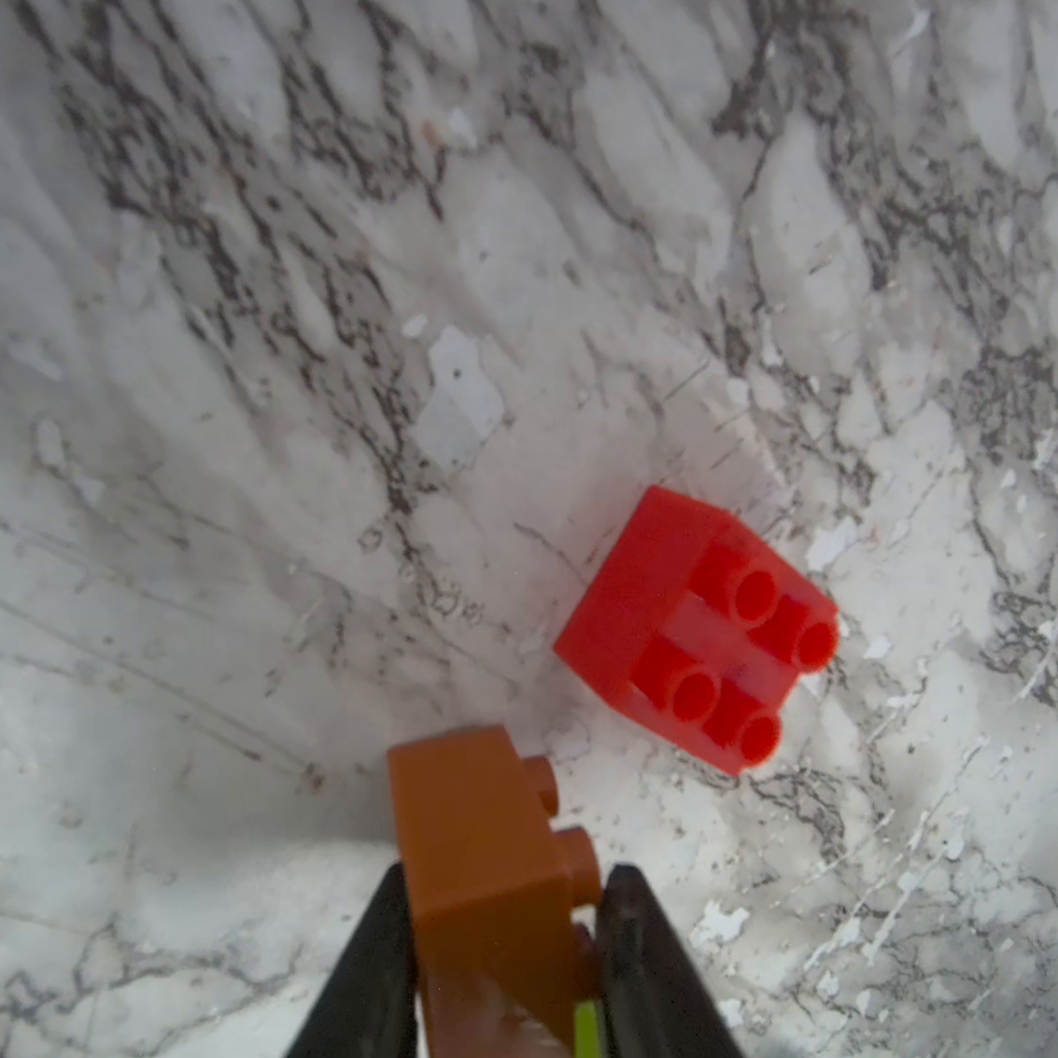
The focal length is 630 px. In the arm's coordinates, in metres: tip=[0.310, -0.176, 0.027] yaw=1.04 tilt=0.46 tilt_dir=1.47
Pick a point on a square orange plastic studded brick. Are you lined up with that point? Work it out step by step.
Square orange plastic studded brick: at (476, 836)
Where the gripper would land: (504, 889)
Offset right in the picture ≈ -0.008 m
Offset up in the picture ≈ 0.017 m
Picture right, in the arm's axes = (cos(yaw), sin(yaw)) = (cos(1.04), sin(1.04)) = (0.506, 0.862)
Picture up, in the arm's axes = (-sin(yaw), cos(yaw)) = (-0.862, 0.506)
Move = offset right · picture right + offset up · picture up = -0.008 · (0.506, 0.862) + 0.017 · (-0.862, 0.506) = (-0.019, 0.002) m
Goal = tip + move = (0.310, -0.176) + (-0.019, 0.002) = (0.291, -0.174) m
Distance to move = √((-0.019)² + 0.002²) = 0.019 m
Lined up (within 0.02 m)? 0.019 < 0.02, so yes
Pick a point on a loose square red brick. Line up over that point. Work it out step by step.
Loose square red brick: at (698, 622)
Where the gripper would land: (504, 889)
Offset right in the picture ≈ 0.027 m
Offset up in the picture ≈ 0.039 m
Picture right, in the arm's axes = (cos(yaw), sin(yaw)) = (cos(1.04), sin(1.04)) = (0.506, 0.862)
Picture up, in the arm's axes = (-sin(yaw), cos(yaw)) = (-0.862, 0.506)
Move = offset right · picture right + offset up · picture up = 0.027 · (0.506, 0.862) + 0.039 · (-0.862, 0.506) = (-0.020, 0.043) m
Goal = tip + move = (0.310, -0.176) + (-0.020, 0.043) = (0.290, -0.133) m
Distance to move = √((-0.020)² + 0.043²) = 0.047 m
Lined up already (within 0.02 m)? 0.047 ≥ 0.02, so no
